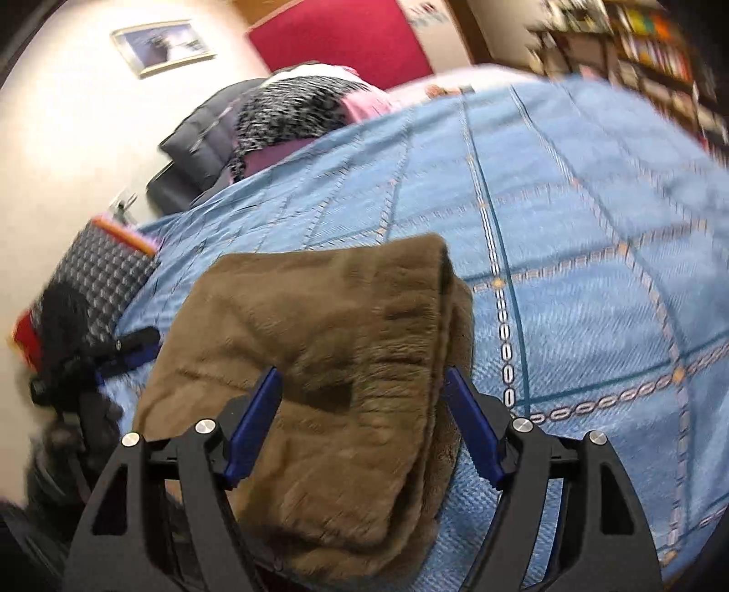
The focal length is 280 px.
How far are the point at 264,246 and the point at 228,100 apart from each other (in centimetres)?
189.0

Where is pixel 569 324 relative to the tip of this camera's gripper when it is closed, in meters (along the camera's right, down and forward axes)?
(0.151, -0.018, 0.034)

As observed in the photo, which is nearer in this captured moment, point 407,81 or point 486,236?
point 486,236

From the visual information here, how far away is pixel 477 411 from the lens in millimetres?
83

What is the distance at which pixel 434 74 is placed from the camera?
8.170 feet

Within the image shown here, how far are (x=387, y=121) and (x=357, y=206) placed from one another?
33.8 centimetres

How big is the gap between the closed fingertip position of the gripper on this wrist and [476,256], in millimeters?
189

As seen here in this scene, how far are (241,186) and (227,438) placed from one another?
82.6 centimetres

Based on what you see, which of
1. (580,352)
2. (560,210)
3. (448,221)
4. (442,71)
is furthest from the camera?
(442,71)

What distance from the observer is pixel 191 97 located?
142.7 centimetres

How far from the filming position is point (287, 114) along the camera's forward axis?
94.2cm

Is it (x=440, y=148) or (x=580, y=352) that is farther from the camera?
(x=440, y=148)

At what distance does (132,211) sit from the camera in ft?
3.43

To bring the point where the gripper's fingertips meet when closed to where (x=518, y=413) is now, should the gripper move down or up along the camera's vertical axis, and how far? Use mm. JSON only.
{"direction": "down", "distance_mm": 35}

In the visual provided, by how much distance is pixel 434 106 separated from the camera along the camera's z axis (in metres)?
0.55

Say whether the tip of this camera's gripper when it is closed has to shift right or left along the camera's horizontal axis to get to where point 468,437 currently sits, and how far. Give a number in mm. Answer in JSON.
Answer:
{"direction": "right", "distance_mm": 36}

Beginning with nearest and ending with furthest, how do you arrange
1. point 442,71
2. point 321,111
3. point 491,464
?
point 491,464 < point 321,111 < point 442,71

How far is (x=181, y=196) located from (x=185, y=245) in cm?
77.7

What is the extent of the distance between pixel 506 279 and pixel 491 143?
0.31 m

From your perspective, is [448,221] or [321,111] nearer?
[448,221]

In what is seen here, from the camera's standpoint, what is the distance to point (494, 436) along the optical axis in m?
0.07

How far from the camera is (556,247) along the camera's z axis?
0.21 meters

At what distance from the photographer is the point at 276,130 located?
0.98 meters

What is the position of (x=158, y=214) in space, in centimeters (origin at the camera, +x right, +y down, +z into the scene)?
(-111.9, -46.9, 120.3)

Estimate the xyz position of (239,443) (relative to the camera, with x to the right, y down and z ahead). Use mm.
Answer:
(-37, 44, 71)

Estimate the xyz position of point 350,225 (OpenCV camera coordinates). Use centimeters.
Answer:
(-1.6, -10.9, 40.4)

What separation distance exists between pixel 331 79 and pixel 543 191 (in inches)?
52.40
